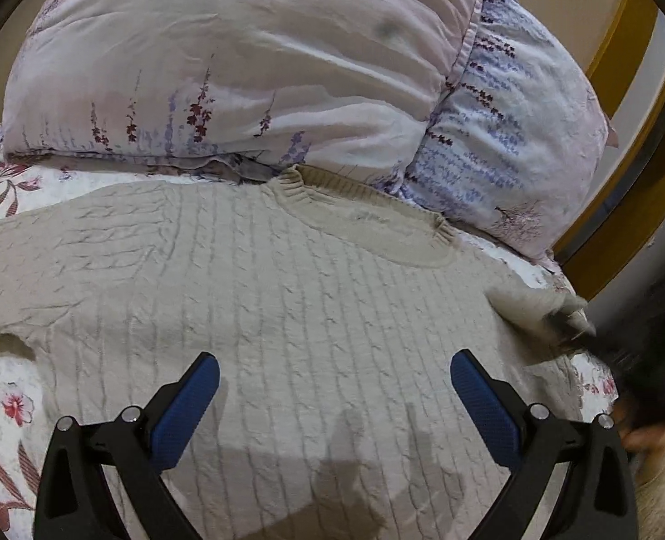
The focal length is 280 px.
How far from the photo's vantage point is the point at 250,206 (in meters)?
0.219

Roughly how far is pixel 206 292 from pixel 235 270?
2.8cm

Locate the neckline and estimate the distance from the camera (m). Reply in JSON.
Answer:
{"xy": [369, 217], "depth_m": 0.285}

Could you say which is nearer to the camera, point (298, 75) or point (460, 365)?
point (460, 365)

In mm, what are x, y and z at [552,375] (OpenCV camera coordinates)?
(271, 128, 246)

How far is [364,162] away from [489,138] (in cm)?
19.1

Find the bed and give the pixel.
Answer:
[7, 390]

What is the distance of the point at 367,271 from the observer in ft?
0.736

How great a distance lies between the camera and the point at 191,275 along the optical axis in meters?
0.154

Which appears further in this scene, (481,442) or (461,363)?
(481,442)

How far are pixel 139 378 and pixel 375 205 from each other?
0.883ft

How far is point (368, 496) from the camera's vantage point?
0.106 m

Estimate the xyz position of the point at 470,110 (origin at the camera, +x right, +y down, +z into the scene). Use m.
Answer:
(0.177, -0.207, 0.286)

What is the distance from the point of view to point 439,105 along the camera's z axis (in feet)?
0.994

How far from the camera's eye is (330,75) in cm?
19.6

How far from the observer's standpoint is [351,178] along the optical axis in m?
0.273

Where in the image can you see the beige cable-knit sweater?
(293, 307)

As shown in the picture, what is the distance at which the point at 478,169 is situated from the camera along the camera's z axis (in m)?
0.322

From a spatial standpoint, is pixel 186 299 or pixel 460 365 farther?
pixel 186 299

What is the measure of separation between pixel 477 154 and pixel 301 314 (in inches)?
12.30
